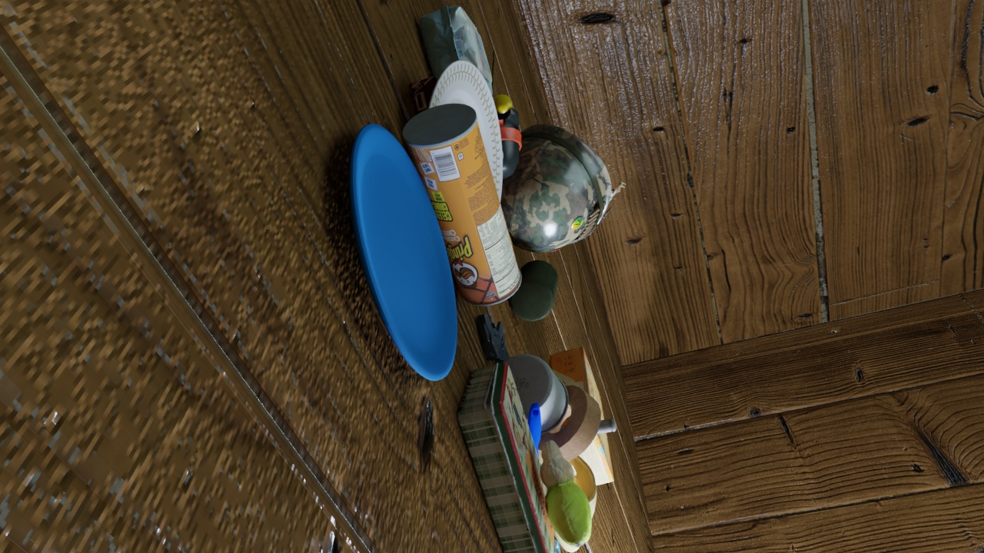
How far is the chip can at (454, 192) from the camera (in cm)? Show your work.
Opposite edges: (435, 106), (493, 305)
Physical size parallel to the image plane ≈ 22.1 cm
Size in pixels = √((493 − 435)² + (305 − 106)²) = 207 px
Focal length ≈ 710 px
Distance from the camera = focal length × physical size / size in pixels = 710 × 22.1 / 207 = 75.8 cm
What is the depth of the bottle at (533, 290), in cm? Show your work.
Opposite edges: (547, 262), (523, 320)
Physical size parallel to the image plane ≈ 10.6 cm
Size in pixels = √((547 − 523)² + (320 − 262)²) = 63 px
Distance from the camera = focal length × physical size / size in pixels = 710 × 10.6 / 63 = 119.5 cm
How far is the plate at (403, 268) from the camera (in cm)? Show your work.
Opposite edges: (370, 124), (435, 381)
Physical size parallel to the image plane ≈ 22.9 cm
Size in pixels = √((435 − 370)² + (381 − 124)²) = 265 px
Distance from the camera = focal length × physical size / size in pixels = 710 × 22.9 / 265 = 61.4 cm
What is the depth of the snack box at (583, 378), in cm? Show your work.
Opposite edges: (567, 350), (610, 482)
Physical size parallel to the image plane ≈ 24.5 cm
Size in pixels = √((610 − 567)² + (482 − 350)²) = 139 px
Distance from the camera = focal length × physical size / size in pixels = 710 × 24.5 / 139 = 125.1 cm
